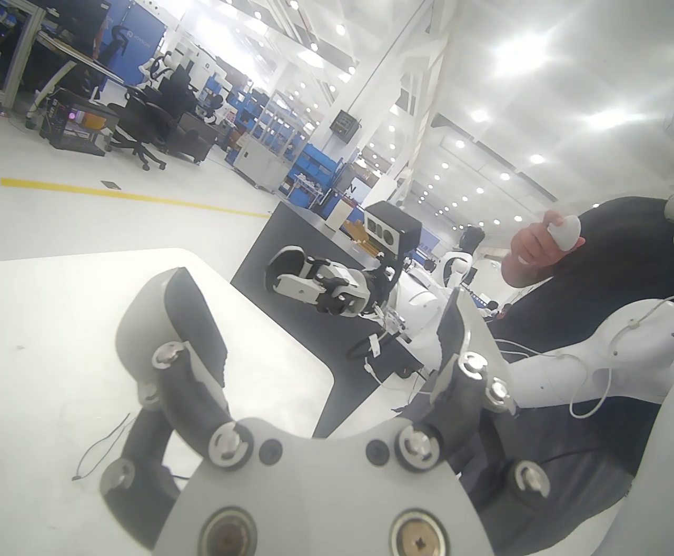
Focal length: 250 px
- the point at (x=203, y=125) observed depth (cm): 371.7
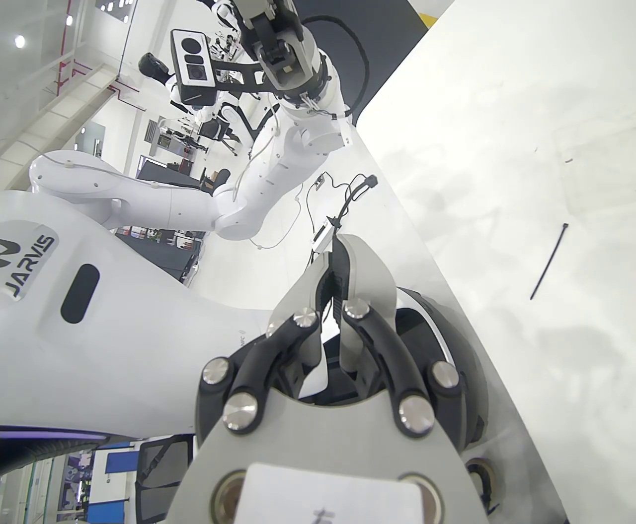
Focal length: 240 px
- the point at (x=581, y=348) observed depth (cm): 23.1
